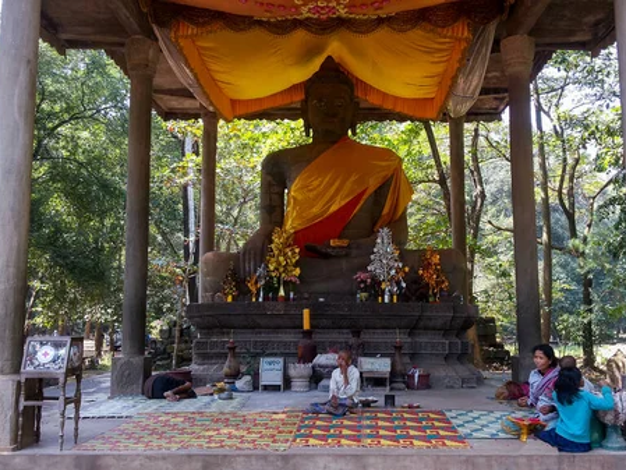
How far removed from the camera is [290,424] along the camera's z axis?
6822mm

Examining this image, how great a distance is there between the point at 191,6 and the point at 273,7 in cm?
129

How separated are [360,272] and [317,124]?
159 inches

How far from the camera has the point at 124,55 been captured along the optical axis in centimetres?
1139

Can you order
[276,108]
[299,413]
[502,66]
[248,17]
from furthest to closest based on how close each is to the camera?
[276,108]
[502,66]
[248,17]
[299,413]

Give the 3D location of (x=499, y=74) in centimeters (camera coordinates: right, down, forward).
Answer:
(387, -332, 1289)

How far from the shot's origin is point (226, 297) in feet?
37.0

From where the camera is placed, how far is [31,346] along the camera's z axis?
637 cm

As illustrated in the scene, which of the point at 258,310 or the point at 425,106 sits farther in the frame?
the point at 425,106

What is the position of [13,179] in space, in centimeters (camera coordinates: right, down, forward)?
(-305, -57, 659)

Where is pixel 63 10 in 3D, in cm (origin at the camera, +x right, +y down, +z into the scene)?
(-405, -365, 1048)

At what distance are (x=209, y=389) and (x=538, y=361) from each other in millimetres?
5144

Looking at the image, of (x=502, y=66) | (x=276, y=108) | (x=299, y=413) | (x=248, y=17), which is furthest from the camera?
(x=276, y=108)

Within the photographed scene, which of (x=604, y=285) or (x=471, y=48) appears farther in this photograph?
(x=604, y=285)

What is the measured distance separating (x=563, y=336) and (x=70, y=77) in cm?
1562

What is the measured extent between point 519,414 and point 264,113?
1031cm

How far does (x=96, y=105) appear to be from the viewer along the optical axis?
1807cm

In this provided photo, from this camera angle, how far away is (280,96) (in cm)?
1373

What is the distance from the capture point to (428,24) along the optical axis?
32.4 ft

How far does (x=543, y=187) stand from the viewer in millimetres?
19125

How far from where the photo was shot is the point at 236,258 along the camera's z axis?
11950 mm

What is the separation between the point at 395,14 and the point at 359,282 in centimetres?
447

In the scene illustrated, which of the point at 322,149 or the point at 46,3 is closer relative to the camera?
the point at 46,3
